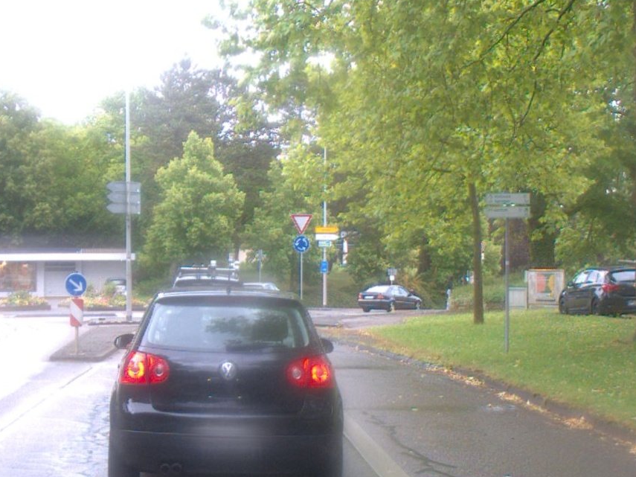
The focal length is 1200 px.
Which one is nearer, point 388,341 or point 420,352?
point 420,352

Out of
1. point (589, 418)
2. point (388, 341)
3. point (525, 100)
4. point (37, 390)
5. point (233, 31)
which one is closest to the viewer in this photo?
point (589, 418)

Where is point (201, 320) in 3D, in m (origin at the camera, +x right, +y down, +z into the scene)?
(-0.89, 0.60, 9.11)

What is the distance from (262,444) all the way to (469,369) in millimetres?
13425

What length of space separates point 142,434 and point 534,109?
22.6 meters

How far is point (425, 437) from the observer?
12.5 m

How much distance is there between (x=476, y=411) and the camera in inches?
603

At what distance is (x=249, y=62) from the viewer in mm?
18849

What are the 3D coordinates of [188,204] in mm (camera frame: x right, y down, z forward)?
(-8441, -2141, 78141)

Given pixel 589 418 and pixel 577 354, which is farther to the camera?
pixel 577 354

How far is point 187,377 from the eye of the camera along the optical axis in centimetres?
817

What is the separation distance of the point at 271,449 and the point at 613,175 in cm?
4501

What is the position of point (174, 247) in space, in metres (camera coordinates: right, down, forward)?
(-9.45, 0.53, 78.50)

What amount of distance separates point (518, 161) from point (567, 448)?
16.0 meters

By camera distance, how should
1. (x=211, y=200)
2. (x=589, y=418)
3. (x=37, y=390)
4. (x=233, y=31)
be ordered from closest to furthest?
1. (x=589, y=418)
2. (x=37, y=390)
3. (x=233, y=31)
4. (x=211, y=200)

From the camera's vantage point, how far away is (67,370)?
1990 centimetres

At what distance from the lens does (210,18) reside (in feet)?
63.7

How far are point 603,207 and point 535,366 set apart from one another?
33.6 meters

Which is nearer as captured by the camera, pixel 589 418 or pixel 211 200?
pixel 589 418

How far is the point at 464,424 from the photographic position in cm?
1393

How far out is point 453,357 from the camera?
908 inches

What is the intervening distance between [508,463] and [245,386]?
375 centimetres

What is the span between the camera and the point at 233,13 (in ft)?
62.7
